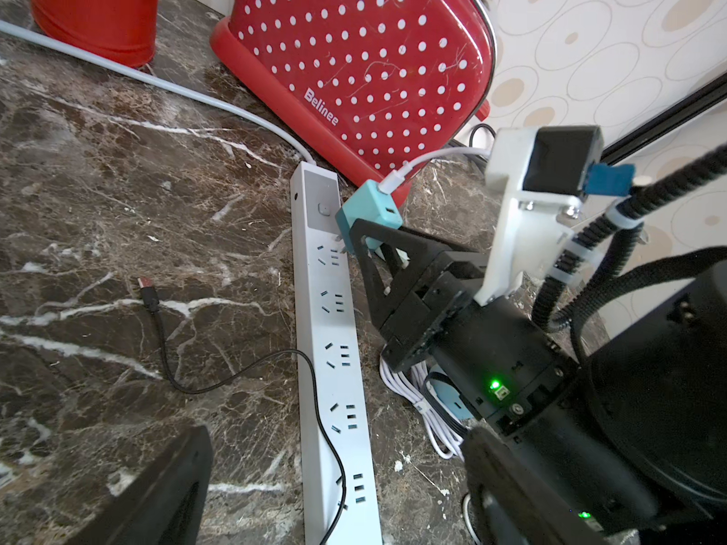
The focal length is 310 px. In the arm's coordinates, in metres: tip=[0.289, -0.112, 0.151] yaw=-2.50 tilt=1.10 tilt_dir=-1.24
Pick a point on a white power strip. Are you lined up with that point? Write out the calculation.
White power strip: at (324, 303)
Where the gripper would land if lowered vertically: (223, 456)
Gap right in the image ~ 0.055 m
Gap up in the image ~ 0.104 m
Image right, in the arm's axes = (cos(yaw), sin(yaw)) = (cos(-2.50), sin(-2.50)) = (-0.801, -0.598)
Image up, in the arm's axes = (-sin(yaw), cos(yaw)) = (0.598, -0.801)
Move = gap right * image right + gap up * image up = 0.055 * (-0.801, -0.598) + 0.104 * (0.598, -0.801) = (0.018, -0.116) m
New position = tip + move = (0.289, -0.112) + (0.018, -0.116) = (0.307, -0.228) m
Length of the move = sqrt(0.018**2 + (-0.116)**2) = 0.117 m
Lined up (within 0.02 m)? 0.117 >= 0.02, so no
